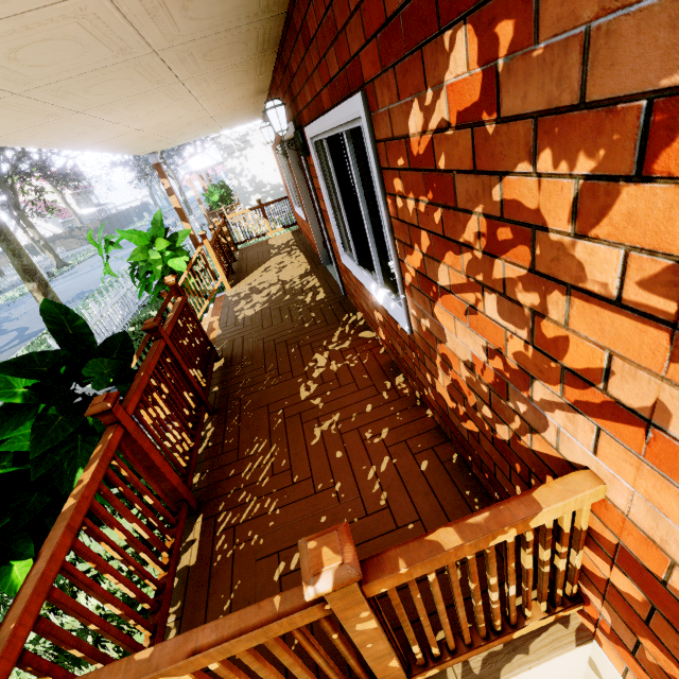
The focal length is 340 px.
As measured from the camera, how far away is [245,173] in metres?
16.1

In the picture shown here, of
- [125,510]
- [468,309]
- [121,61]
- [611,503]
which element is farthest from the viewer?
[121,61]

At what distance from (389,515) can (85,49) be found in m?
3.36

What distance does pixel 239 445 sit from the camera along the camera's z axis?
9.54ft

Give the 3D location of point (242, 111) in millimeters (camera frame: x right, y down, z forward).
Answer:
(-1844, -4323, 6449)

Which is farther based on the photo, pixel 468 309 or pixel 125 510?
pixel 125 510

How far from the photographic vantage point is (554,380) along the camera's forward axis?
1030mm

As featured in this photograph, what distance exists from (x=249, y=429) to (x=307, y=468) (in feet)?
2.63

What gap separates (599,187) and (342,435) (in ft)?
7.60

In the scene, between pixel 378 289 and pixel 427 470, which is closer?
pixel 427 470

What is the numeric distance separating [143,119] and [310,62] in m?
3.21

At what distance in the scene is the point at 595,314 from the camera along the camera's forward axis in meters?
0.80

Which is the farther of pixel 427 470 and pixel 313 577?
pixel 427 470

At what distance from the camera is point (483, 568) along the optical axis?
1.68 metres

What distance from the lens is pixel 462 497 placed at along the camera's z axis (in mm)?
2006

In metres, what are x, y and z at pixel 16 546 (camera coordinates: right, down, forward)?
(-2.24, 1.44, 2.35)

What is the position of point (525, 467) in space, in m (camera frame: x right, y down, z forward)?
(0.78, 0.53, 1.42)

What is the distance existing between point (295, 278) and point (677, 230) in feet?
19.3

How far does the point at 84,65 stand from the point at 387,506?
3497mm

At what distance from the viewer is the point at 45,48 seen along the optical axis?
1.90 m

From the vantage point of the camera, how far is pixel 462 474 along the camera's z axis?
2.12 metres

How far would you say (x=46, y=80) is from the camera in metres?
2.31

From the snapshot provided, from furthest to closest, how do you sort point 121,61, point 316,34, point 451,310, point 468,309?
point 121,61 > point 316,34 > point 451,310 > point 468,309
